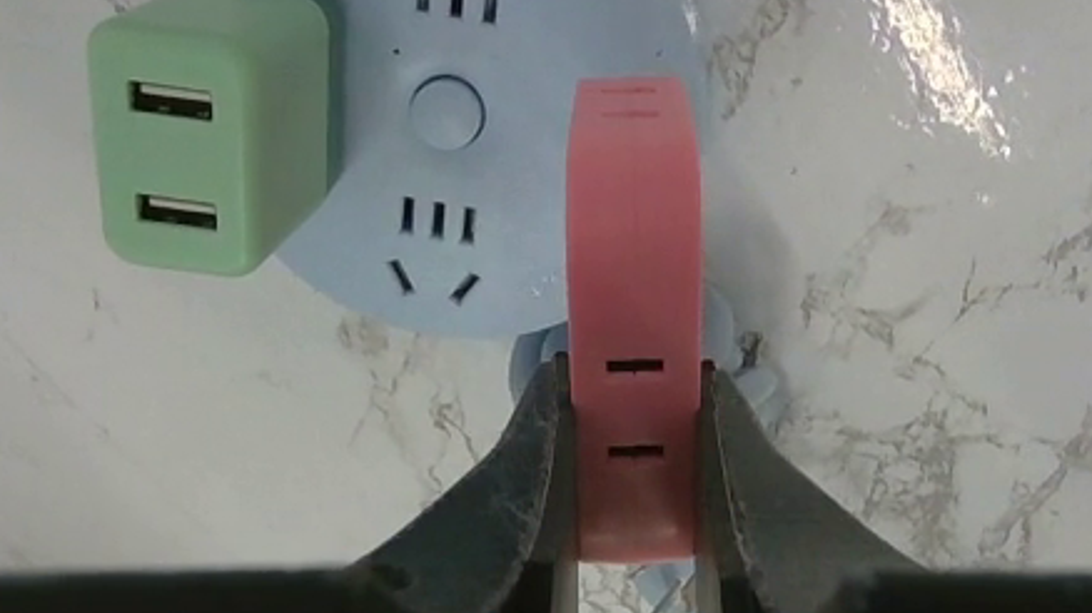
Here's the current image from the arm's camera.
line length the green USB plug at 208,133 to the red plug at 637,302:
7 cm.
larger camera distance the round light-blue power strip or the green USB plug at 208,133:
The round light-blue power strip.
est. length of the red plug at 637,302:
7 cm.
